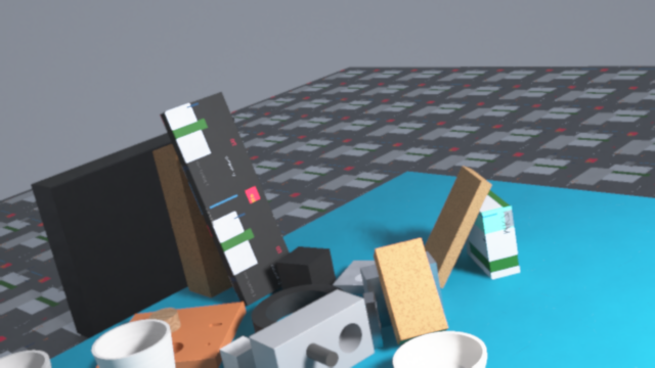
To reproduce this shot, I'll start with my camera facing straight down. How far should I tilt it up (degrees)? 72
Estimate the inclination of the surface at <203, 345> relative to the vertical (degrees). 89
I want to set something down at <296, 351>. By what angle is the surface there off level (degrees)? 90
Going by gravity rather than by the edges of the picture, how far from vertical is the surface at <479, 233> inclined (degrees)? 0
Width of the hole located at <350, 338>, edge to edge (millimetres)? 31
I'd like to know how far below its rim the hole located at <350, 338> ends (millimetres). 28
